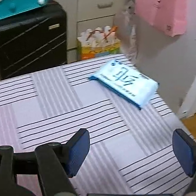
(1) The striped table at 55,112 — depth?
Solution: 37.4cm.
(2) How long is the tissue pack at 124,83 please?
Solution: 11.4cm.
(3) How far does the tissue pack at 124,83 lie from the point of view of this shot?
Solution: 42.5cm.
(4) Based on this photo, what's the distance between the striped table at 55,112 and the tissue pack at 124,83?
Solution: 14.1cm.
